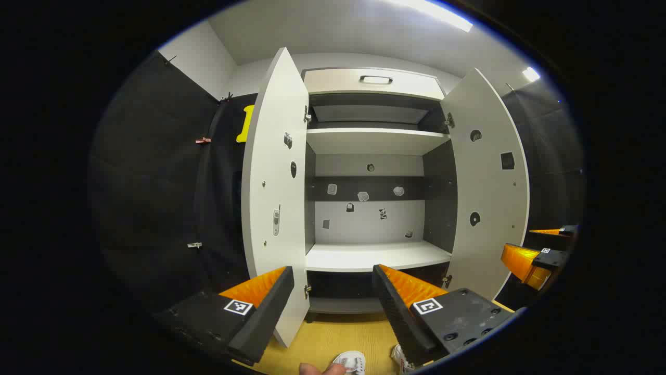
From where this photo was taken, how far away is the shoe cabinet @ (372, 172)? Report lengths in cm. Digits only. 67.4
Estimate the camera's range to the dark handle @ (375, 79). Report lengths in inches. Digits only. 17.6
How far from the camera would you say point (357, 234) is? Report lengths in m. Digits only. 0.664
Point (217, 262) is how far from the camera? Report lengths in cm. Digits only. 71.4
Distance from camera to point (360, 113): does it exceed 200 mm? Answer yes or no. Yes.
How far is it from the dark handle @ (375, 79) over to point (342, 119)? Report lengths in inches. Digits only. 10.5
